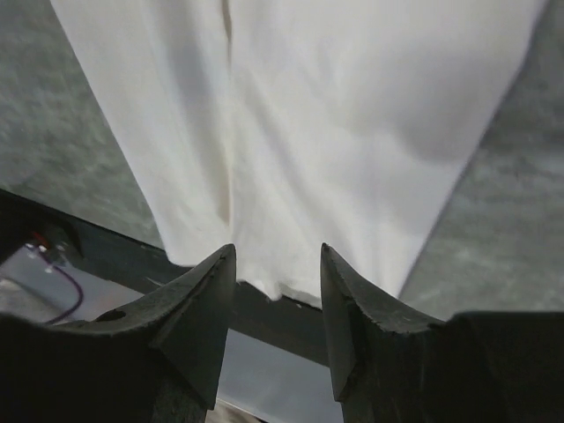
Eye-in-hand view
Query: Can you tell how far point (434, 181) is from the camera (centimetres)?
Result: 19.0 centimetres.
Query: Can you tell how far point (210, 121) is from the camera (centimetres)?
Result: 22.0 centimetres.
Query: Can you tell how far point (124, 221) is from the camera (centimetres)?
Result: 36.0 centimetres.
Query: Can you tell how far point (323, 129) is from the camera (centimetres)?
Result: 19.4 centimetres.
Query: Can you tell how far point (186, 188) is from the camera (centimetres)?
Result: 27.9 centimetres.
